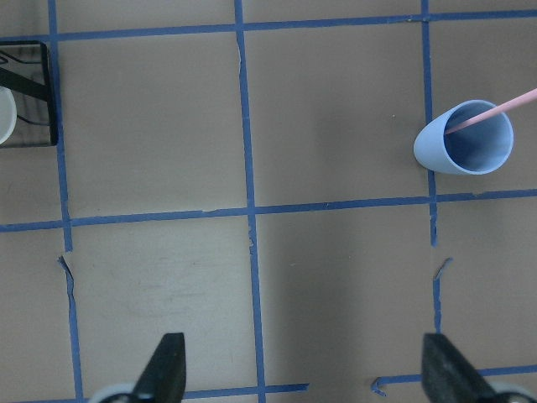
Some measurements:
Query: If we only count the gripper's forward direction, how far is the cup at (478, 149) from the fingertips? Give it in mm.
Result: 318 millimetres
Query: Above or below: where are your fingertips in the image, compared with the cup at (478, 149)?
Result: below
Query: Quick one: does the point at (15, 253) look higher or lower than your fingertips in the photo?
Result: higher
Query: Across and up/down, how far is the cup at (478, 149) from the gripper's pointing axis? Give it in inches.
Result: 9.2 inches to the right, then 3.4 inches up
